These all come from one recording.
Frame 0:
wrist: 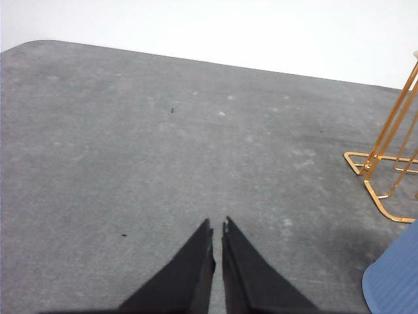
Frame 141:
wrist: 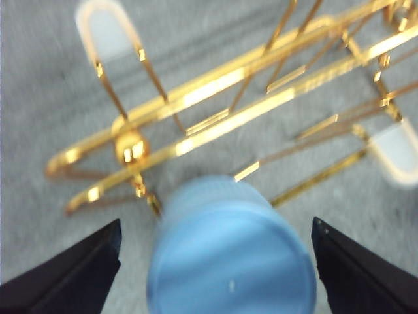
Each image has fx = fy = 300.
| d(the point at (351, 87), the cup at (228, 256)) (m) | 0.236 |
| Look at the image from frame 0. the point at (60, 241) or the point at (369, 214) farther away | point at (369, 214) |
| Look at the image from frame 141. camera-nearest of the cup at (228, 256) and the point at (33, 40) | cup at (228, 256) |
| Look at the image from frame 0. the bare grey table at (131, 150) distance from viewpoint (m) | 0.355 |
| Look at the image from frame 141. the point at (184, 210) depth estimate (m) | 0.109 |
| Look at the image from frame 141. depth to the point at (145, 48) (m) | 0.267 |
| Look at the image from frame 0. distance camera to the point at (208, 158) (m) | 0.365 |
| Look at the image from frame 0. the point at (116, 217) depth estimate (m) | 0.265 |
